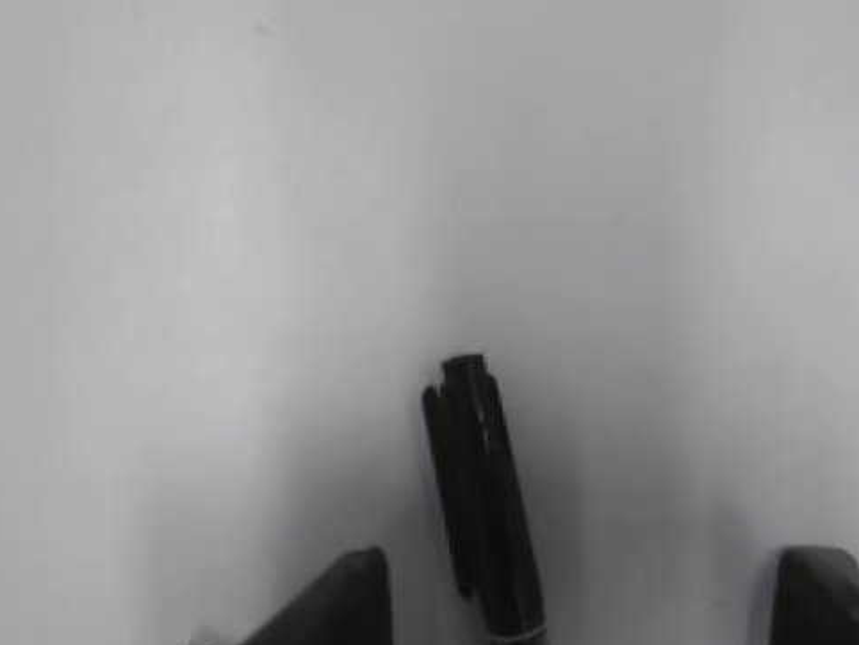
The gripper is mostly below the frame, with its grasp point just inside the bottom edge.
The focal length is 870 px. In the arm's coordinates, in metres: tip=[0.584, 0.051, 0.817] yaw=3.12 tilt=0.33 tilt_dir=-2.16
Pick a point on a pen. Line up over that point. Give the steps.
Pen: pixel (483, 510)
Going straight down, the gripper lands at: (539, 557)
Gap right in the image ~ -0.010 m
Gap up in the image ~ 0.010 m
Image right, in the arm's axes = (cos(yaw), sin(yaw)) = (cos(3.12), sin(3.12)) = (-1.000, 0.022)
Image up, in the arm's axes = (-sin(yaw), cos(yaw)) = (-0.022, -1.000)
Move = gap right * image right + gap up * image up = -0.010 * (-1.000, 0.022) + 0.010 * (-0.022, -1.000) = (0.010, -0.010) m
Target = tip + move = (0.584, 0.051) + (0.010, -0.010) = (0.594, 0.041) m
Length of the move = sqrt(0.010**2 + (-0.010)**2) = 0.014 m
Lined up before moving (within 0.02 m)? 0.014 < 0.02, so yes
